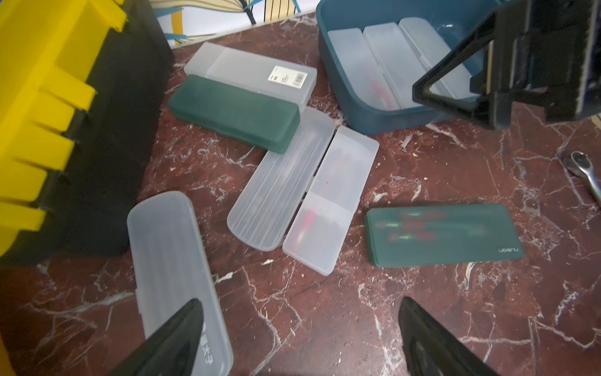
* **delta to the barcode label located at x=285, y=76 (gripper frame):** 24 mm left; 83 mm up; 309 mm forward
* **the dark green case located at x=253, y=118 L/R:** left
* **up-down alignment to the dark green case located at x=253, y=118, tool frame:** 33 mm up
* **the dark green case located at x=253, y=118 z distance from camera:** 302 mm
